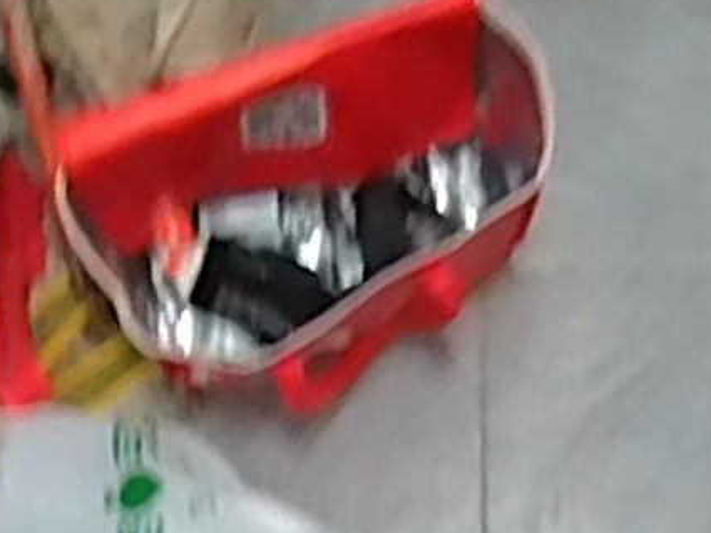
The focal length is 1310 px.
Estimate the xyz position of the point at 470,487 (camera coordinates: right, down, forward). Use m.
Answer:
(0.121, 0.232, 1.364)

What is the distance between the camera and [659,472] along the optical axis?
1.367 m

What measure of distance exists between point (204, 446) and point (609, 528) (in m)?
0.427

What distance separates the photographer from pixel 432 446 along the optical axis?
4.567 ft

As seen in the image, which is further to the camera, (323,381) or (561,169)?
(561,169)

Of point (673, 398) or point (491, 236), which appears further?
point (673, 398)

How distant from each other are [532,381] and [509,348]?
0.047 m

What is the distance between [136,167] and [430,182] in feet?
1.163

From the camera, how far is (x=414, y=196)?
1.459 meters

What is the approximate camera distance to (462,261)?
4.065 ft

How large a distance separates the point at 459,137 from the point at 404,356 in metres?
0.255

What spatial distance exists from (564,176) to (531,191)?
0.753 feet

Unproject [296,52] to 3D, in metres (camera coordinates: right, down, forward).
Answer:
(-0.056, -0.204, 1.249)

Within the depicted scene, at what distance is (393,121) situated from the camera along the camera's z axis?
1.460 metres

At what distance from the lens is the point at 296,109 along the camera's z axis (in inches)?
50.99

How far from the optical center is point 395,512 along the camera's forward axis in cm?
137.1

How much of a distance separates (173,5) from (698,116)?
2.061ft

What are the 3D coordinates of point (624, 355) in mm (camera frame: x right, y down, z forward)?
(292, 96, 1409)

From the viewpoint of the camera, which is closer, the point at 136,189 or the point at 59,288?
the point at 136,189

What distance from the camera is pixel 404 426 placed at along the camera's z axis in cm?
141.1

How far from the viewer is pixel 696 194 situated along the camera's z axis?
1.557 metres
